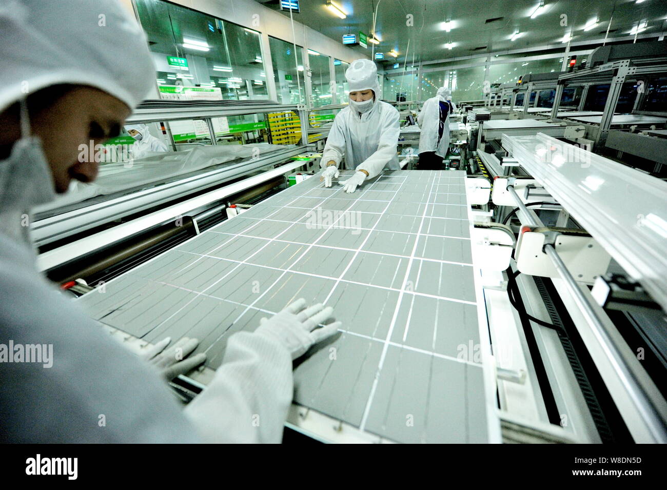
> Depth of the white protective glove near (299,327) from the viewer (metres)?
0.553 metres
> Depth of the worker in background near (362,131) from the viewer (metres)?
1.758 metres
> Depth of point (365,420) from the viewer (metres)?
0.457 metres
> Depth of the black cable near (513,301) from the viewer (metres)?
0.975 metres
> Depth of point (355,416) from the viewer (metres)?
0.463 metres
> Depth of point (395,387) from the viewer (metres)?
0.492 metres
